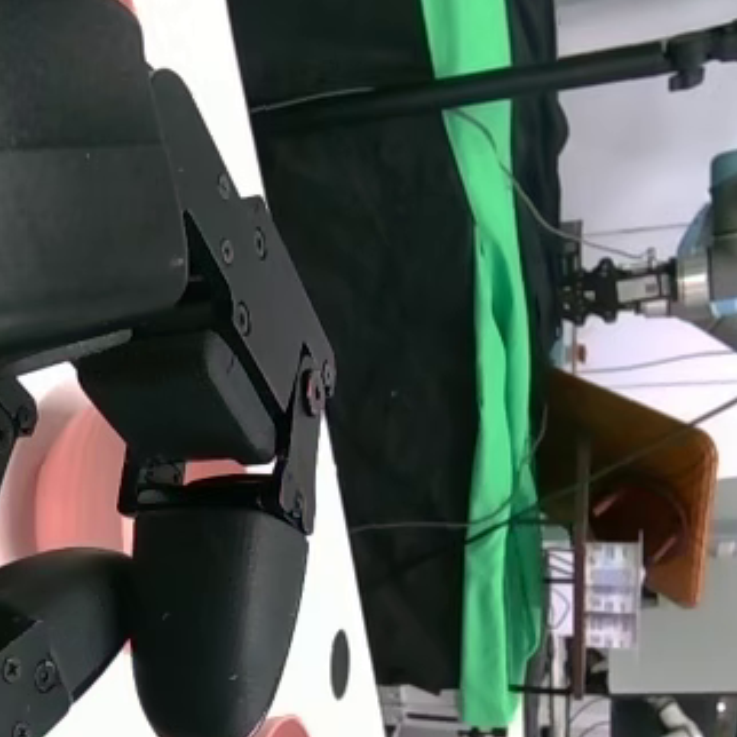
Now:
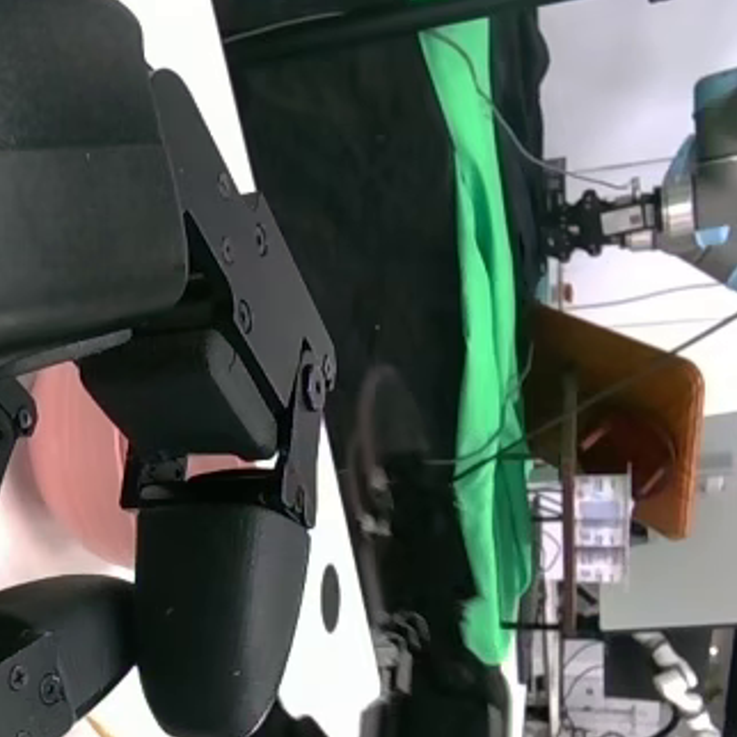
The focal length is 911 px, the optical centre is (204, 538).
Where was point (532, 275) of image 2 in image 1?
[547, 339]
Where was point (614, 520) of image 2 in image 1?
[625, 588]
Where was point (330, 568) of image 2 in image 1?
[340, 633]
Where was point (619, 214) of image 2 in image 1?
[634, 282]
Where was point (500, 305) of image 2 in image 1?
[514, 372]
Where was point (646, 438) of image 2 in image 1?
[658, 505]
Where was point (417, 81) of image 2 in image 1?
[439, 155]
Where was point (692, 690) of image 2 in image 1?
out of view
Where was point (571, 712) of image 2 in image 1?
out of view
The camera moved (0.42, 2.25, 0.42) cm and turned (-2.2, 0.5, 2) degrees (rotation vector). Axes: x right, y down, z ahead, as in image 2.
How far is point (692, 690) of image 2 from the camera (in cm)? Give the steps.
In image 1: out of view, so can't triangulate
Depth by eye ~ 259.4 cm
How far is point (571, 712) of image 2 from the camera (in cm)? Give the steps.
In image 1: out of view, so can't triangulate
Depth by eye ~ 320.1 cm
